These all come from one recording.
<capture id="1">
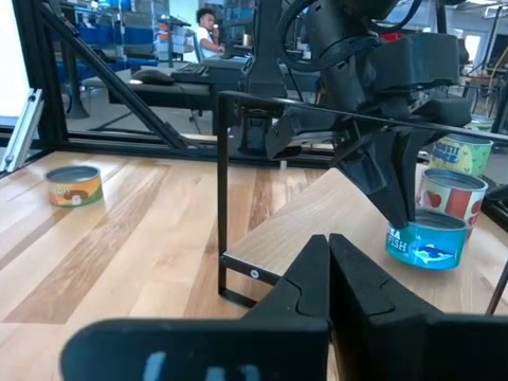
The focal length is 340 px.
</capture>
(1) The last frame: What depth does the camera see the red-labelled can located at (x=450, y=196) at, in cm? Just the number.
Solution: 33.2
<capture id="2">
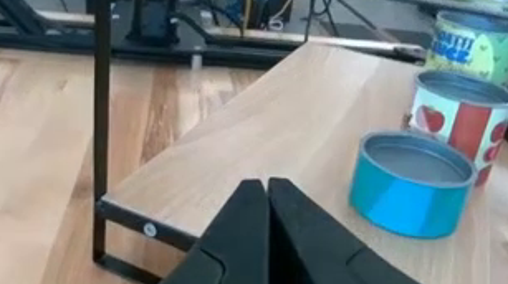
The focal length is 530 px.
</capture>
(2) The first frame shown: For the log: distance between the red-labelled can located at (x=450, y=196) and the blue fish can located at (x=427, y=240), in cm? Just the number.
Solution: 7.2
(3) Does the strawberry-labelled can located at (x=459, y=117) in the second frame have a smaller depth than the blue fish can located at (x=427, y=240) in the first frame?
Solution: No
